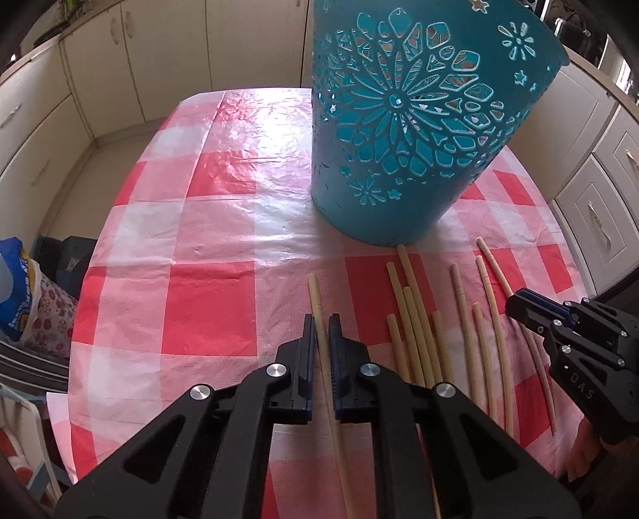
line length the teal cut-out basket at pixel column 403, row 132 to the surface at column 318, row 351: 11.2 cm
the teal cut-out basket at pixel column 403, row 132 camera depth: 8.5 cm
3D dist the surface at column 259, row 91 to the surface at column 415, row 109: 27.1 cm
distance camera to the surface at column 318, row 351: 12.3 cm
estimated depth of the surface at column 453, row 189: 11.0 cm
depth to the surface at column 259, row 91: 25.9 cm
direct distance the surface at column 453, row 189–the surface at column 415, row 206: 2.3 cm
